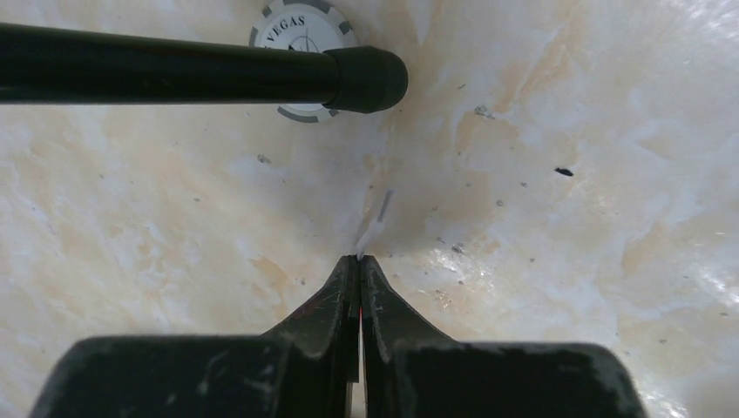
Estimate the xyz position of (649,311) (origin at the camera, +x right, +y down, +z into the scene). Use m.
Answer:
(0.100, 0.036, 0.133)

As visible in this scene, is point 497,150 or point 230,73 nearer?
point 230,73

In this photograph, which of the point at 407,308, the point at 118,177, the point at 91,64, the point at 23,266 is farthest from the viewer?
the point at 23,266

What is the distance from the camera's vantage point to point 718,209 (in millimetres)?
112

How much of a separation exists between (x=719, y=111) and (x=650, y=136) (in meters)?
0.016

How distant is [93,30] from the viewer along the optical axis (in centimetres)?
14.5

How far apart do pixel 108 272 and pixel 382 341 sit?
21.3 cm

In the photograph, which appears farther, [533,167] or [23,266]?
[23,266]

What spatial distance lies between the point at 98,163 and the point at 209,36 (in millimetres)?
94

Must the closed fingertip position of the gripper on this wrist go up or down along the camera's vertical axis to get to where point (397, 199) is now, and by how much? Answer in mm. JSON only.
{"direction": "up", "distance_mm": 25}

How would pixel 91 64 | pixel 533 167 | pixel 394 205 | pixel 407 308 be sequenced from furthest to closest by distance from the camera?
1. pixel 394 205
2. pixel 533 167
3. pixel 407 308
4. pixel 91 64

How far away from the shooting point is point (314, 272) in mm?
170

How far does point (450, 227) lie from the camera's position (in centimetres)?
14.0

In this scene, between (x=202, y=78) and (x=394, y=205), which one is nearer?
(x=202, y=78)

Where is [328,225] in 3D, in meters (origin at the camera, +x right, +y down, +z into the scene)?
(-0.017, 0.006, 0.156)

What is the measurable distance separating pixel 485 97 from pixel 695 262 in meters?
0.087

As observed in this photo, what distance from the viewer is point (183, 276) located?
19.8cm

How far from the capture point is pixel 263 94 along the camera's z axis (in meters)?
0.089

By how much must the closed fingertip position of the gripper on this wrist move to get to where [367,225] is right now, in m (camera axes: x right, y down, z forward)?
(0.003, -0.015, 0.001)

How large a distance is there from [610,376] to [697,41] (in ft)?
0.350

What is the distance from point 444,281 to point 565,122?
2.89 inches

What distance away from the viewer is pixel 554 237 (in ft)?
0.427

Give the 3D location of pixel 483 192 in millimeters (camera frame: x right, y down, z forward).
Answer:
(39, -6, 130)

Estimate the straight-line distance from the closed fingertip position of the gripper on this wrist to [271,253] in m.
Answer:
0.047

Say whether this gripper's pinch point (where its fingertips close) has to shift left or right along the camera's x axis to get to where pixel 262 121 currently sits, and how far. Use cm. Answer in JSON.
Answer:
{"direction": "left", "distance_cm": 3.6}

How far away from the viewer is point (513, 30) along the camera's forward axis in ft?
0.347

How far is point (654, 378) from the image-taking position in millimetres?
145
